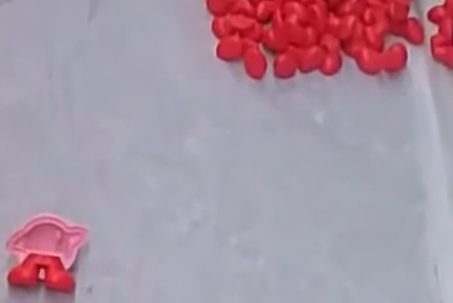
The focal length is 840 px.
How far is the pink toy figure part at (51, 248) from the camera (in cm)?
40.5
